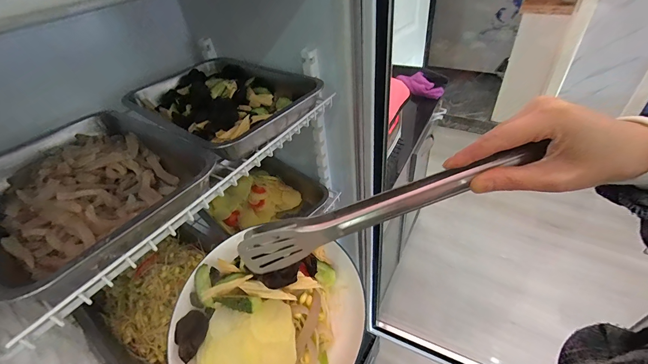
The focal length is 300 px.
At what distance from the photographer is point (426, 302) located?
56.40 inches

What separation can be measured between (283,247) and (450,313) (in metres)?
1.411

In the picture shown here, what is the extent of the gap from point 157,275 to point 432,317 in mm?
1272

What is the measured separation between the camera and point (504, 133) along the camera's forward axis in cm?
22.8

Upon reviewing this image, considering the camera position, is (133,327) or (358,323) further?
(133,327)

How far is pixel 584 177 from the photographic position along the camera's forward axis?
0.219m

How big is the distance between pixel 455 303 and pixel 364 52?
4.488 ft

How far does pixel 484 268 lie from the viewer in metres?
1.618

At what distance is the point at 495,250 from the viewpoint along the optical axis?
5.424 feet

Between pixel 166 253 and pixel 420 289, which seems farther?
pixel 420 289

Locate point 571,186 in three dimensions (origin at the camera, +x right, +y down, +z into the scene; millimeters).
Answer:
(185, 3, 225)

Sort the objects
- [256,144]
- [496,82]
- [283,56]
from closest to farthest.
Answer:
[256,144] → [283,56] → [496,82]

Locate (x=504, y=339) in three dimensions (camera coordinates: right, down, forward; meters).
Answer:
(0.779, 0.683, 1.296)

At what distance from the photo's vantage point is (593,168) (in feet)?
0.708

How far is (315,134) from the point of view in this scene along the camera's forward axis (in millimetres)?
597

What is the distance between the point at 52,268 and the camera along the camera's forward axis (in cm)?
28.3

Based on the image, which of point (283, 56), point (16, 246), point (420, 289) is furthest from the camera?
point (420, 289)

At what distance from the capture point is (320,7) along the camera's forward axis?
0.445m

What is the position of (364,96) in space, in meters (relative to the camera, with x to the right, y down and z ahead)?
(0.068, -0.146, 0.511)

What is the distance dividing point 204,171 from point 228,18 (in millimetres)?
388

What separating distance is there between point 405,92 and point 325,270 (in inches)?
23.80

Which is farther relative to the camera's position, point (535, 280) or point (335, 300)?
point (535, 280)

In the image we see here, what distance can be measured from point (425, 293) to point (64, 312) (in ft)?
4.795
